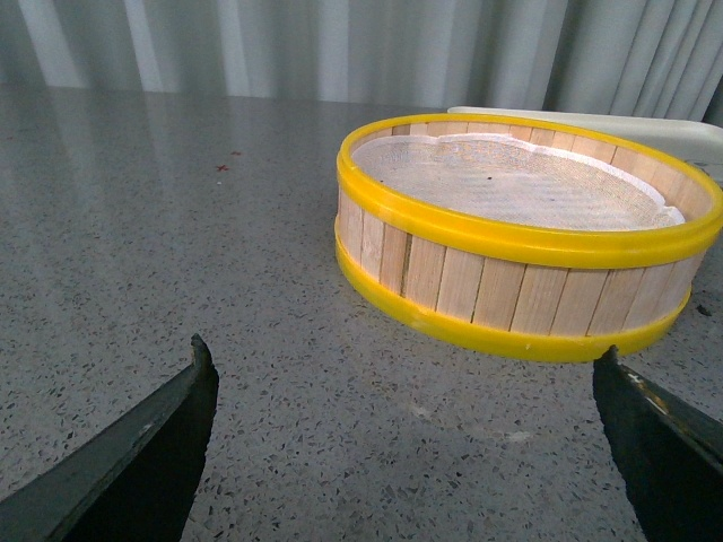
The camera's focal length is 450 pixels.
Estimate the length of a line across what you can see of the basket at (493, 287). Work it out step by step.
Physical span ≈ 18.1 cm
Edges: (339, 207), (697, 267)
Span in the image = √((697 - 339)² + (267 - 207)²) = 363 px
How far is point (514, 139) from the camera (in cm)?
36.9
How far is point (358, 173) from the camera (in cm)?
23.4
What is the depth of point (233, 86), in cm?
72.5
